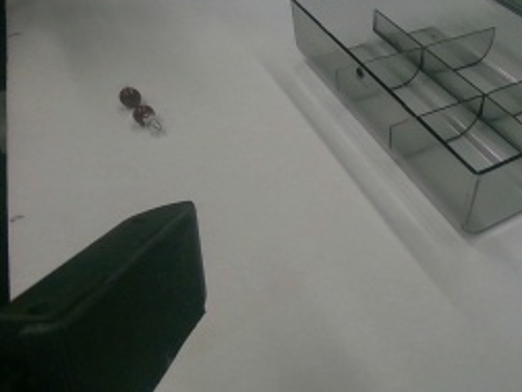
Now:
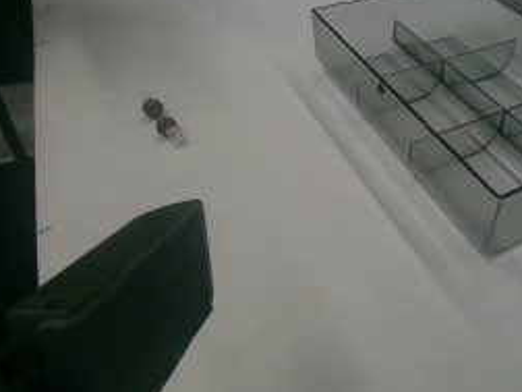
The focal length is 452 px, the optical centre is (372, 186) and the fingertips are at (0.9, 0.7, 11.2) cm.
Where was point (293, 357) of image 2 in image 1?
[270, 341]
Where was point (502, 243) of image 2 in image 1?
[481, 223]
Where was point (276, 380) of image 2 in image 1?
[253, 364]
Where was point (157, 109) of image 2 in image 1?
[134, 98]
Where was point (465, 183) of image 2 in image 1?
[445, 165]
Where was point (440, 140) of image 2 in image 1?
[420, 122]
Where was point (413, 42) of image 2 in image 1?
[394, 32]
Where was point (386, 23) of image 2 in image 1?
[366, 13]
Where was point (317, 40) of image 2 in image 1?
[297, 28]
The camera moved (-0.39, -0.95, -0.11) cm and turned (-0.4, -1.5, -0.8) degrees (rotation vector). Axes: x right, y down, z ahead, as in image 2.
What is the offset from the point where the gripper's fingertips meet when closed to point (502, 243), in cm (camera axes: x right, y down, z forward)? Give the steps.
Match in image 1: (481, 223)
Lens distortion: small
Without the rotation = (481, 223) rotated by (0.4, 1.5, 0.8) degrees = (493, 222)
Disparity in y = 222 − 243 = -21 px
Pixels from centre = 222 − 186 = 36 px
Depth = (focal length × move down − pixels from centre × move ahead) ÷ disparity = (452 × (-0.95) − 36 × (-0.11)) ÷ (-21) = (-429.4 − (-3.96)) ÷ (-21) = -425.44 ÷ (-21) = 20.3 cm
Right of the camera = (x − centre x) × depth ÷ focal length = (502 − 372) × 20.3 ÷ 452 = 5.8 cm
Down from the camera = (y − centre y) × depth ÷ focal length = (243 − 186) × 20.3 ÷ 452 = 2.6 cm
From the fingertips = (right, down, depth) − fingertips = (5.8, 2.6, 20.3) − (0.9, 0.7, 11.2) = (4.9, 1.9, 9.1) cm
Is that point where the fingertips would close? no
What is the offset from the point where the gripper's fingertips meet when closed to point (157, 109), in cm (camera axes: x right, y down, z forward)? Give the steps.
Match in image 1: (134, 98)
Lens distortion: small
Without the rotation = (134, 98) rotated by (0.4, 1.5, 0.8) degrees = (150, 93)
Disparity in y = 93 − 109 = -16 px
Pixels from centre = 93 − 186 = -93 px
Depth = (focal length × move down − pixels from centre × move ahead) ÷ disparity = (452 × (-0.95) − (-93) × (-0.11)) ÷ (-16) = (-429.4 − 10.23) ÷ (-16) = -439.63 ÷ (-16) = 27.5 cm
Right of the camera = (x − centre x) × depth ÷ focal length = (157 − 372) × 27.5 ÷ 452 = -13.1 cm
Down from the camera = (y − centre y) × depth ÷ focal length = (109 − 186) × 27.5 ÷ 452 = -4.7 cm
From the fingertips = (right, down, depth) − fingertips = (-13.1, -4.7, 27.5) − (0.9, 0.7, 11.2) = (-14.0, -5.4, 16.3) cm
Is that point where the fingertips would close? no
